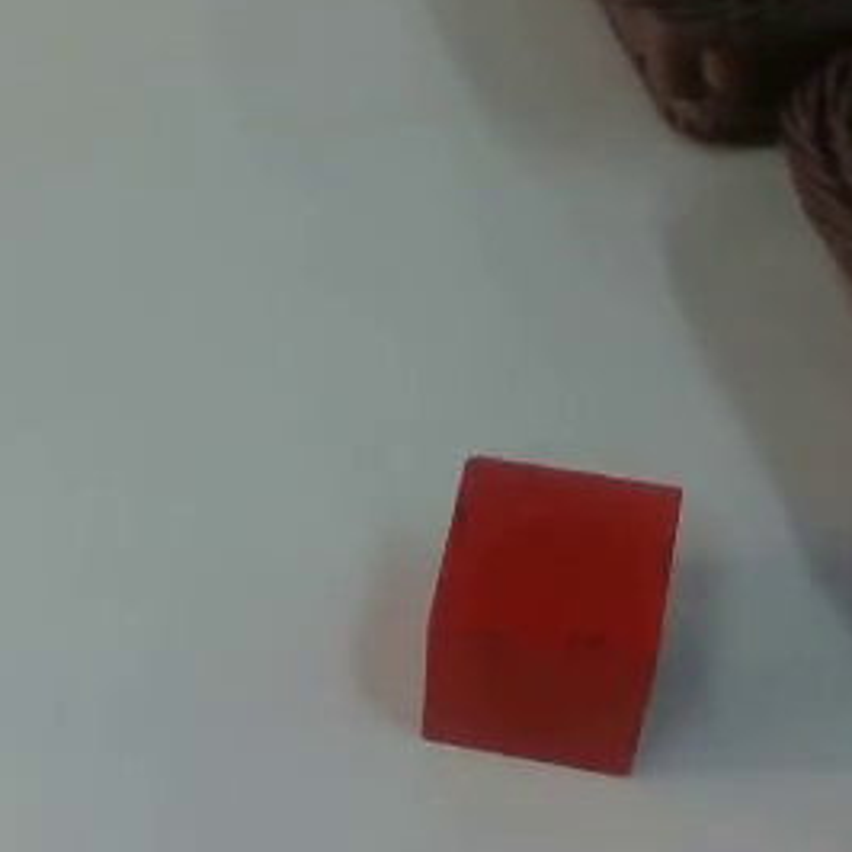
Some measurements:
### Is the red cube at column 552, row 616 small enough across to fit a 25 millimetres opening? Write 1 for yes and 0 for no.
0

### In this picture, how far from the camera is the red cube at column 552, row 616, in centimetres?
Roughly 42.0 centimetres

